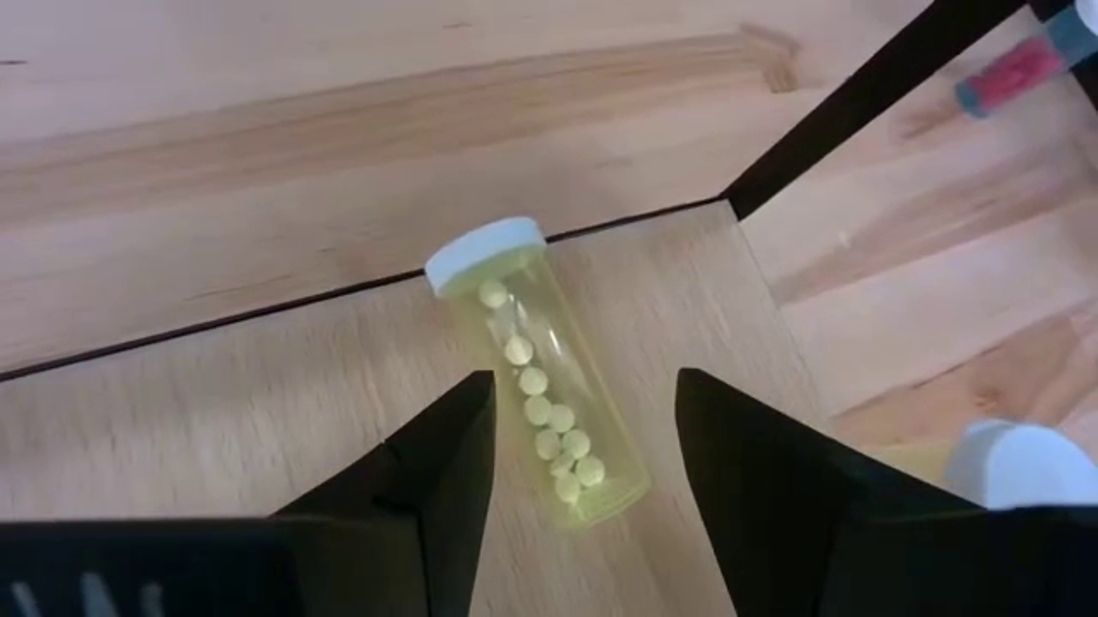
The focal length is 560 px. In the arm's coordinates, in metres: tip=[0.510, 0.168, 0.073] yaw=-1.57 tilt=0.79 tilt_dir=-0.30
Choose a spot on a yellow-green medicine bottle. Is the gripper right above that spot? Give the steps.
Yellow-green medicine bottle: at (546, 408)
Spot straight below the gripper: (565, 417)
Offset right in the image: about -0.005 m
Offset up in the image: about 0.001 m
Image right, in the arm's axes = (cos(yaw), sin(yaw)) = (cos(-1.57), sin(-1.57)) = (0.001, -1.000)
Image up, in the arm's axes = (-sin(yaw), cos(yaw)) = (1.000, 0.001)
Move = offset right * image right + offset up * image up = -0.005 * (0.001, -1.000) + 0.001 * (1.000, 0.001) = (0.001, 0.005) m
Goal = tip + move = (0.510, 0.168) + (0.001, 0.005) = (0.511, 0.173) m
Length of the move = sqrt(0.001^2 + 0.005^2) = 0.005 m
Lined up (within 0.02 m)? 0.005 < 0.02, so yes
